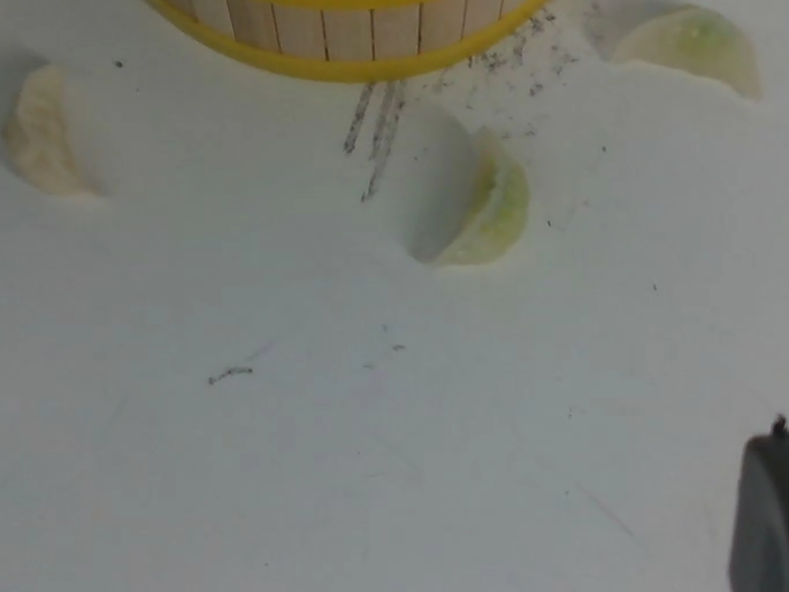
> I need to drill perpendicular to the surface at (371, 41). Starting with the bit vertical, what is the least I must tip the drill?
approx. 89°
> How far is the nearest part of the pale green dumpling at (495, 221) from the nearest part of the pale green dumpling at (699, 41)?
approx. 0.063 m
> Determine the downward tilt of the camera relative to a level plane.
approx. 72°
